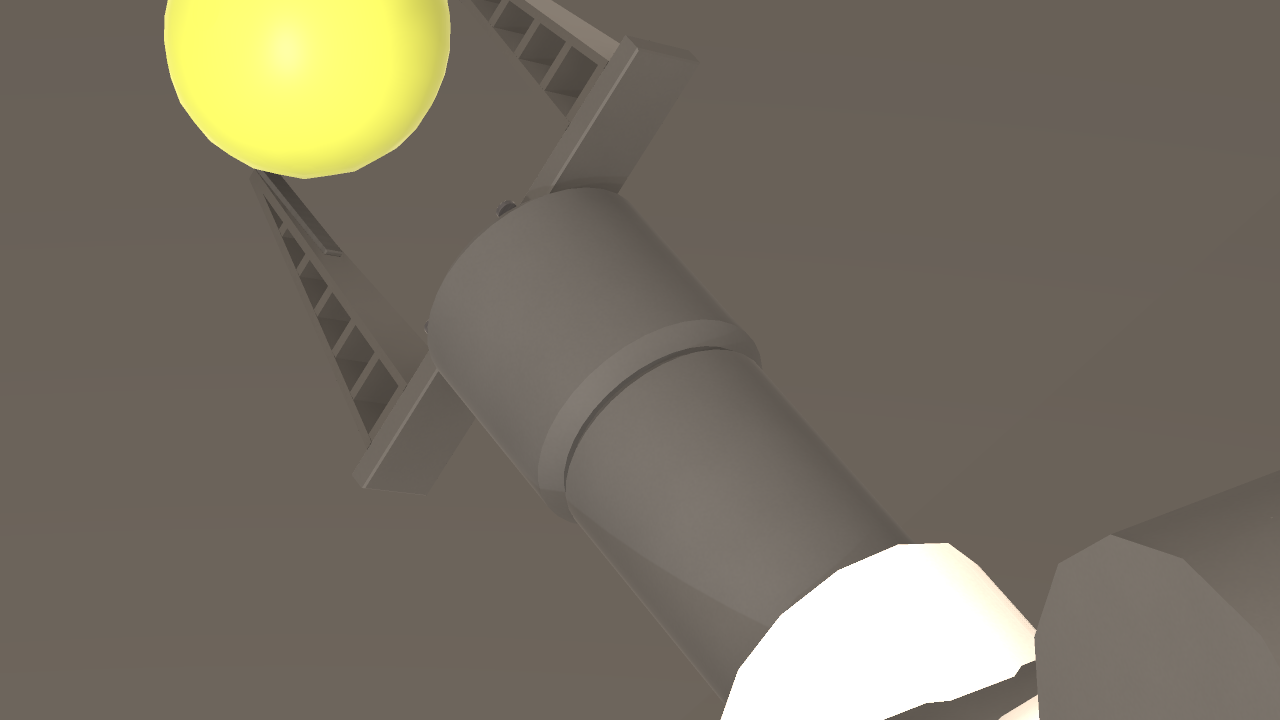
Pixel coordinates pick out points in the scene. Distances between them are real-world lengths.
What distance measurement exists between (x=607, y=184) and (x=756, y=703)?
6.08 inches

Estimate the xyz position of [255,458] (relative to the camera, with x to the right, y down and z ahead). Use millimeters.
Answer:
(-237, 61, 2457)

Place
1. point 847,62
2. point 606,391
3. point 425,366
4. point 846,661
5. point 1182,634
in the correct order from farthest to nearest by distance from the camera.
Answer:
point 847,62 → point 425,366 → point 606,391 → point 846,661 → point 1182,634

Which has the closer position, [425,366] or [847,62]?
[425,366]

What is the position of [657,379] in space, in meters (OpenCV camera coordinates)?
(0.004, 0.004, 0.881)

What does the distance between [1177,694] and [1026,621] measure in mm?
229

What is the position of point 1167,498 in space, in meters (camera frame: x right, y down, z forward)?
(0.321, 0.084, 2.432)

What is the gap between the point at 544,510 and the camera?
7.936ft

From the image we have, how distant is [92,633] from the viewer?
2328 mm

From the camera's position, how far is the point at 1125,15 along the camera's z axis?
2863 millimetres

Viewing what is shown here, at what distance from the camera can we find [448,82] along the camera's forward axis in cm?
278.8

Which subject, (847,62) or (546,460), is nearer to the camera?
(546,460)

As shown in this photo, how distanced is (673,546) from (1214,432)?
1.659m

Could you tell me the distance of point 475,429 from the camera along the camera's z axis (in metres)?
2.481

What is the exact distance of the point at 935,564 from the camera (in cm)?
83.9

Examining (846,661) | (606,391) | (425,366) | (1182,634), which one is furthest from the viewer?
(425,366)

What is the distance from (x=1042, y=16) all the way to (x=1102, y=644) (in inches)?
88.77

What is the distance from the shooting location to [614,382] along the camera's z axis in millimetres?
884

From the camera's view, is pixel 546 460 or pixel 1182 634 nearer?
pixel 1182 634

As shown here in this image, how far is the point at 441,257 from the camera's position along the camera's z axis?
8.609 feet

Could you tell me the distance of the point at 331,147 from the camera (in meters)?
0.977

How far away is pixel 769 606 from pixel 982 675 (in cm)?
5.3

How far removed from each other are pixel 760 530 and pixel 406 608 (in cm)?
150.8
